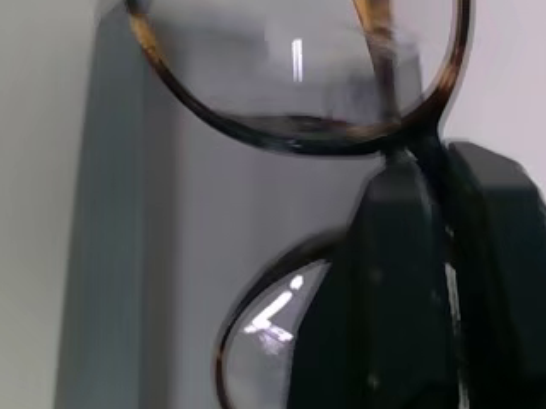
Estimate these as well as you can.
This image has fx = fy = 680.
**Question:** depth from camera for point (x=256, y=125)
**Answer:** It's 11.4 cm away.

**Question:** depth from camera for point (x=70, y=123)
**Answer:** It's 21.8 cm away.

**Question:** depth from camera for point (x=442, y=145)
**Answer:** It's 9.2 cm away.

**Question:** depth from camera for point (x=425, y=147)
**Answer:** It's 9.7 cm away.

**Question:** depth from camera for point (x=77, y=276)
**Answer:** It's 19.1 cm away.

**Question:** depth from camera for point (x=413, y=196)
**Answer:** It's 7.5 cm away.

